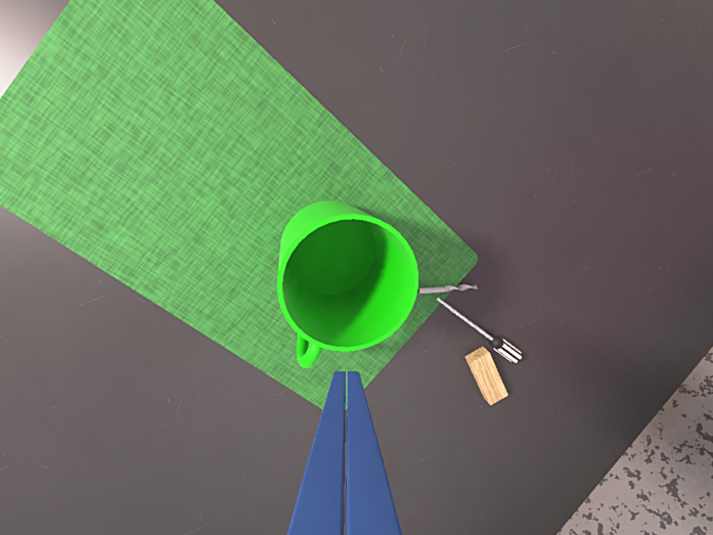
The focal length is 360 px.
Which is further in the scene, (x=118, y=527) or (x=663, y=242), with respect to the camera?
(x=663, y=242)

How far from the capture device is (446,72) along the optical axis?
0.31 m

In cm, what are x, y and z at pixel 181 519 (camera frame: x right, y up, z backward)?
(-18.4, -26.4, -37.2)

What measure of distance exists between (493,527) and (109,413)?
47.1 cm

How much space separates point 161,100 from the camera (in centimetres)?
27.3

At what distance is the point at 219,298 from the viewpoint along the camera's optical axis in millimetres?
320

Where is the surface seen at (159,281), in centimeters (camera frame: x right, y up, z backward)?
(-17.2, -1.2, -30.7)

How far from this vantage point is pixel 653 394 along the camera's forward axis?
1.491ft

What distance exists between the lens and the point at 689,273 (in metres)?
0.42

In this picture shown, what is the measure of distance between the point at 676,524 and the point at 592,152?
444 millimetres

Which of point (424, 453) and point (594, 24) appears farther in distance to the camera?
point (424, 453)

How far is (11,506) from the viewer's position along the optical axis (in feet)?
1.09

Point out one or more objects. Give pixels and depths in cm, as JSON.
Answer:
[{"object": "mug", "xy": [343, 279], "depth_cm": 33.4}, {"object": "screwdriver", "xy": [493, 341], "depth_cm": 37.5}, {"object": "block", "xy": [486, 375], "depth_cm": 38.2}]

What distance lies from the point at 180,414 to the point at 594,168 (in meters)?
0.47

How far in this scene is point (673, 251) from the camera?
1.324 feet

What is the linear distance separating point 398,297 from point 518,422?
0.28 meters

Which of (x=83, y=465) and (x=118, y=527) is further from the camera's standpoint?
(x=118, y=527)

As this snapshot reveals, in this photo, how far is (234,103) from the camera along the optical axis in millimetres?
284
